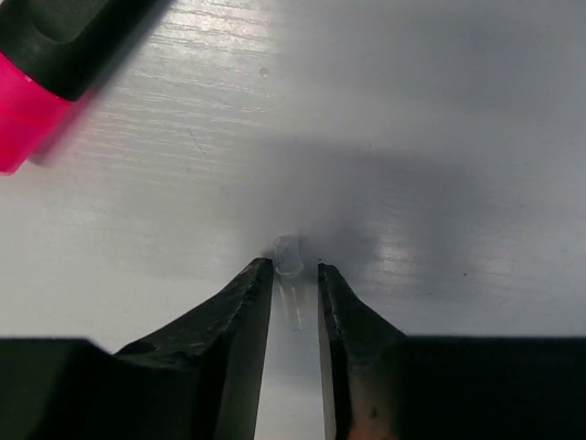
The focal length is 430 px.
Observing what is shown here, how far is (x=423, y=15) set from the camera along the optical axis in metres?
0.120

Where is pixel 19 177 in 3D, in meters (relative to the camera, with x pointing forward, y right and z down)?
(0.144, -0.090, -0.014)

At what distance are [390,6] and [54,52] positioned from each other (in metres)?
0.091

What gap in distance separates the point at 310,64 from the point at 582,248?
110 millimetres

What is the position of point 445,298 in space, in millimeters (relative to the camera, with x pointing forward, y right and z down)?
(153, 55, 28)

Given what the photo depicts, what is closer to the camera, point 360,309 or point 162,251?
point 360,309

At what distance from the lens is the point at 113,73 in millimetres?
130

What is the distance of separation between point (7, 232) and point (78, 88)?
0.064 metres

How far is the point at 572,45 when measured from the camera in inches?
4.73

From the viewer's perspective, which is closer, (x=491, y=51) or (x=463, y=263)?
(x=491, y=51)

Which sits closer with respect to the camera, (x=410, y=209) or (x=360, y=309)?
(x=360, y=309)

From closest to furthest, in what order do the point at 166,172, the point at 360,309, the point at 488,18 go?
the point at 360,309 < the point at 488,18 < the point at 166,172

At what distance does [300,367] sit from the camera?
168mm

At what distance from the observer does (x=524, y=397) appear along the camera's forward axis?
3.1cm

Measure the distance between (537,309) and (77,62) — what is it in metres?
0.169

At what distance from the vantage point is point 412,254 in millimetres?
147

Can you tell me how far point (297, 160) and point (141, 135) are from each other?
0.049 m

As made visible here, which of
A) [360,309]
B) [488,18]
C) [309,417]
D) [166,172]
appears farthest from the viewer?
[309,417]

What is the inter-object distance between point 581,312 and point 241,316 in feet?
0.431

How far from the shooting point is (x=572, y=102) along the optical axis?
126mm

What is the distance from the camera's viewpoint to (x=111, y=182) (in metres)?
0.143

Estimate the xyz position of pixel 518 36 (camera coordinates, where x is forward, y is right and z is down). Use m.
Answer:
(0.120, 0.064, -0.052)

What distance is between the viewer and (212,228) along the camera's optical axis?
0.484 ft
